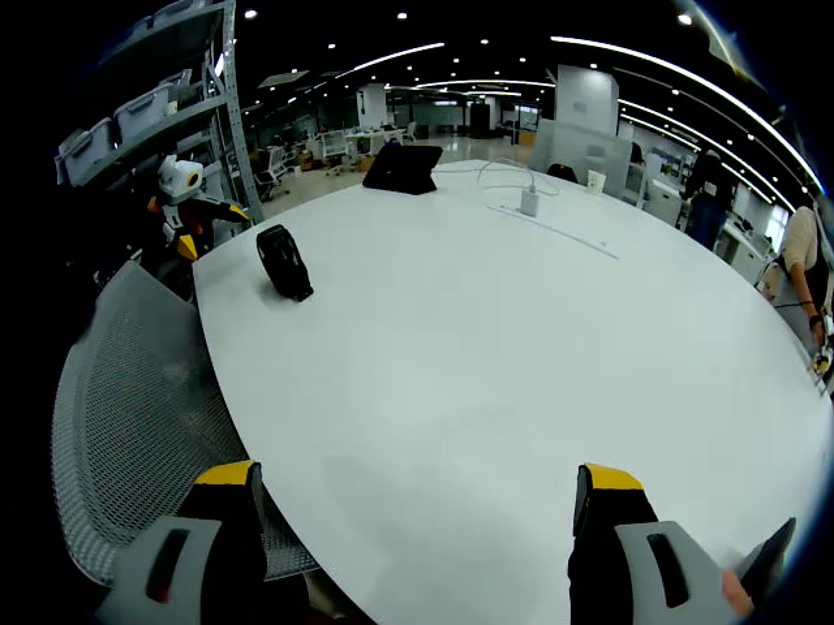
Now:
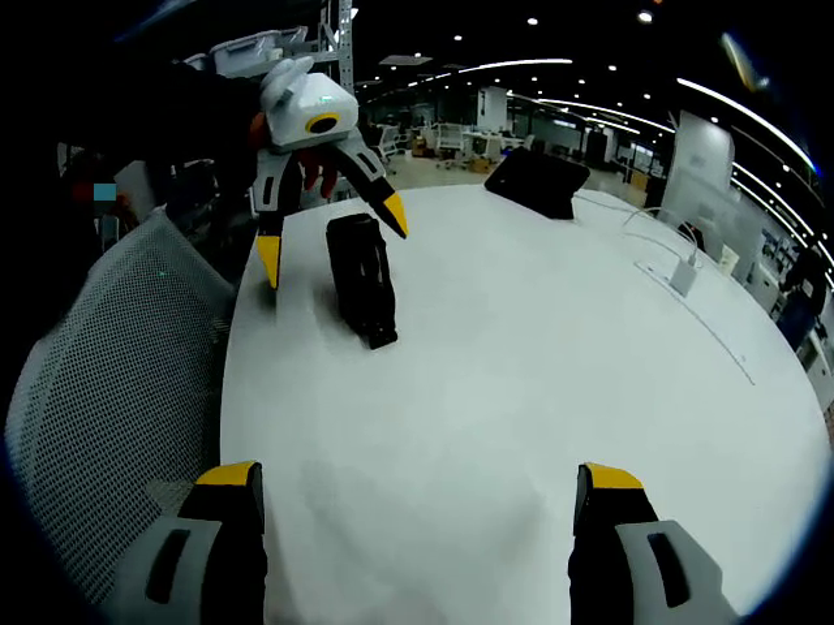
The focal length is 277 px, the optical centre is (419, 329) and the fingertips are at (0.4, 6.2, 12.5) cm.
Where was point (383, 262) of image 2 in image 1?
[295, 249]
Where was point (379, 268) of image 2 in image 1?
[294, 253]
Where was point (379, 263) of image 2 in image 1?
[293, 250]
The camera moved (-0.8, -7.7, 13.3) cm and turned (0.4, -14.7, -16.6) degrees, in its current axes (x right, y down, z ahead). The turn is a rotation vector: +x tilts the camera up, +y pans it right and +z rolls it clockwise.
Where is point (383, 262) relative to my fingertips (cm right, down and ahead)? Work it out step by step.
Same point in image 1: (295, 249)
Lens distortion: too large to triangulate
Estimated depth ≈ 21.1 cm
Right of the camera ≈ -2.8 cm
Down from the camera ≈ -5.3 cm
Offset = (right, down, depth) - fingertips = (-2.8, -5.3, 21.1) - (0.4, 6.2, 12.5) = (-3.2, -11.5, 8.6) cm
Between the fingers? no
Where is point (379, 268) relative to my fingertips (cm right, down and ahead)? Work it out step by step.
Same point in image 1: (294, 253)
Lens distortion: too large to triangulate
Estimated depth ≈ 20.9 cm
Right of the camera = (x - centre x) × depth / focal length = (379 - 419) × 20.9 / 277 = -3.0 cm
Down from the camera = (y - centre y) × depth / focal length = (268 - 329) × 20.9 / 277 = -4.6 cm
Offset = (right, down, depth) - fingertips = (-3.0, -4.6, 20.9) - (0.4, 6.2, 12.5) = (-3.4, -10.8, 8.4) cm
Between the fingers? no
